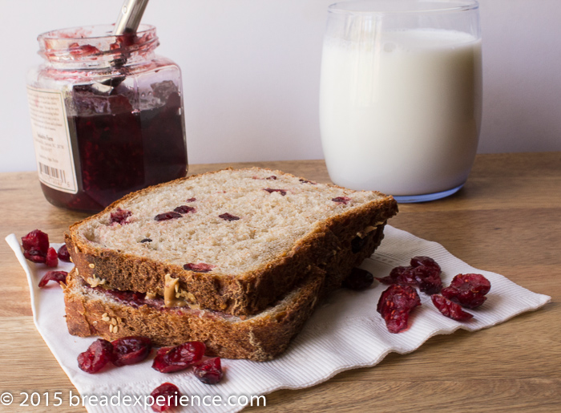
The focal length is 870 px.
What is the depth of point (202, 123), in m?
0.579
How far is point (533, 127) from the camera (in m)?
0.584
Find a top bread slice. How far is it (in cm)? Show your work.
Location: (229, 237)
Edge pixels: (70, 254), (395, 211)
Apparent size = sqrt((395 - 70)**2 + (254 - 211)**2) = 328 px
Actual size ~ 14.2 cm
Depth = focal length * actual size / apparent size = 870 * 14.2 / 328 = 37.7 cm
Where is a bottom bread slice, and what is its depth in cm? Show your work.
Location: (191, 320)
Edge pixels: (66, 313), (302, 325)
Apparent size = sqrt((302 - 66)**2 + (325 - 313)**2) = 236 px
Actual size ~ 9.3 cm
Depth = focal length * actual size / apparent size = 870 * 9.3 / 236 = 34.3 cm
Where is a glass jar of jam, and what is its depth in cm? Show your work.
Location: (104, 116)
Edge pixels: (104, 26), (104, 206)
Apparent size = 206 - 26 = 180 px
Actual size ~ 9.3 cm
Depth = focal length * actual size / apparent size = 870 * 9.3 / 180 = 45.0 cm
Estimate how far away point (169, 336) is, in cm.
34.6
